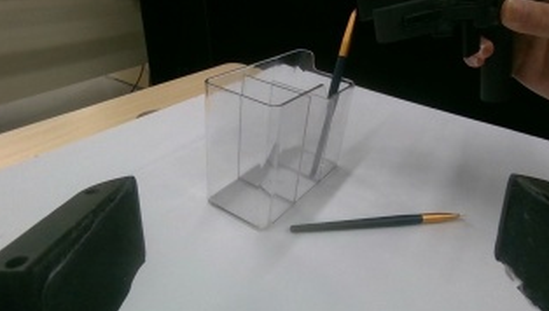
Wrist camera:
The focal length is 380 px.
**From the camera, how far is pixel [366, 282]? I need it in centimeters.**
24.8 cm

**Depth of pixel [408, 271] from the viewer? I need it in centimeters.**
25.9 cm

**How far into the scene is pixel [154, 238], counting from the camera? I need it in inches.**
10.5 in

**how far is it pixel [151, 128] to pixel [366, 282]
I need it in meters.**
0.273 m

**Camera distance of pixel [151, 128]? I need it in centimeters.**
40.6 cm

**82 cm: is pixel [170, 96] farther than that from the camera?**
no

